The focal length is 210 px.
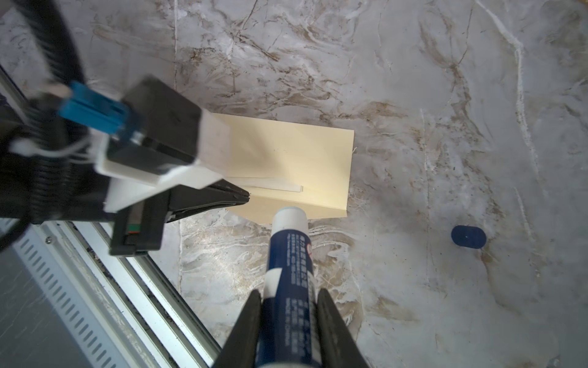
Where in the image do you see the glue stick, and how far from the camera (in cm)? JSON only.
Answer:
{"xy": [288, 255], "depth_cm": 10.2}

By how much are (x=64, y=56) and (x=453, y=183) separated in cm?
37.9

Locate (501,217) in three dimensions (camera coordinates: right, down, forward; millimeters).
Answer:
(285, 44, 277)

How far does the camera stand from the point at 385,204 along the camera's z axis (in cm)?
28.8

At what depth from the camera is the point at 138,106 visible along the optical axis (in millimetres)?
88

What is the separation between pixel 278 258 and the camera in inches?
4.01

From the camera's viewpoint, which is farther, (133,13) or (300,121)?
(133,13)

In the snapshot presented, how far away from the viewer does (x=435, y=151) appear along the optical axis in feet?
0.96

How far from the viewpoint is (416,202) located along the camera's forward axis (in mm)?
286

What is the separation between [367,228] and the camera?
28.5 cm

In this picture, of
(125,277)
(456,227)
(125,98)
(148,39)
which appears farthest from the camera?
(148,39)

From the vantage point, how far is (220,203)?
0.620ft

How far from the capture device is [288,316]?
7.5 centimetres

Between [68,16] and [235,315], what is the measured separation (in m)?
0.55

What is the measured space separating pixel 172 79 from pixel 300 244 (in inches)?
13.83

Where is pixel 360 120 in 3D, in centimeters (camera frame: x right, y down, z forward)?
(10.5, -8.5, 30.6)

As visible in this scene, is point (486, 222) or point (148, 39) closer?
point (486, 222)

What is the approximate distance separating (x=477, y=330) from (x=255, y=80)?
1.451 feet
